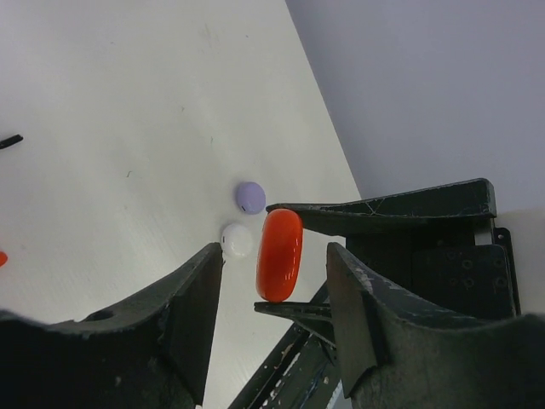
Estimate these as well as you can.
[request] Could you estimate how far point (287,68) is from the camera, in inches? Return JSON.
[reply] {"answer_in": 25.8}
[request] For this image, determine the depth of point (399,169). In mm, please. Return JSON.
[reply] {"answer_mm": 786}
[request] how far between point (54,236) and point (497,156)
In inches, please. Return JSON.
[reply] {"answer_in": 29.8}
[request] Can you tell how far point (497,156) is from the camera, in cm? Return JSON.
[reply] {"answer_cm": 66.6}
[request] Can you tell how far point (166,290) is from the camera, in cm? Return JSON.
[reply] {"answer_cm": 8.9}
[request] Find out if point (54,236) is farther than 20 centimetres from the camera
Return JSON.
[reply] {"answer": true}
